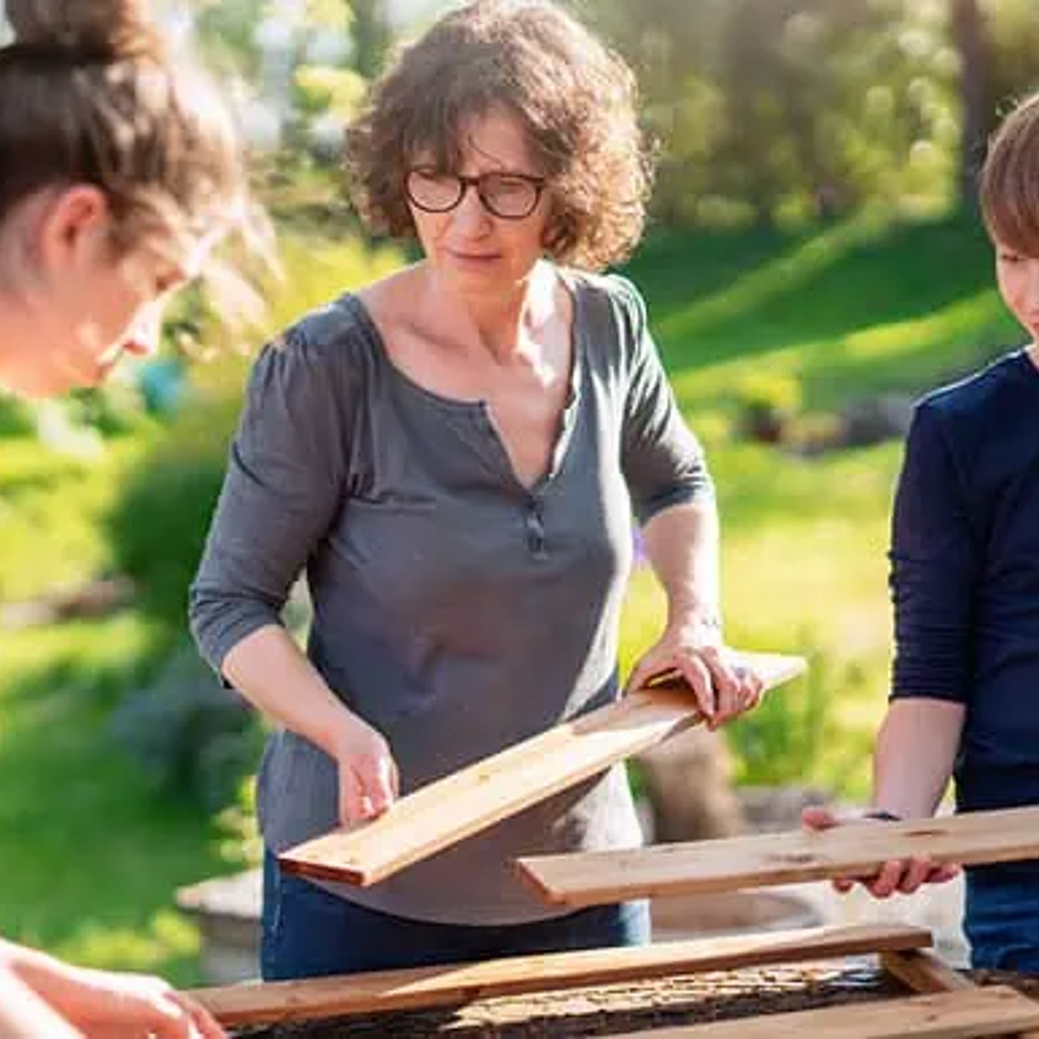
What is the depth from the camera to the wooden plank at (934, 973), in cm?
264.5
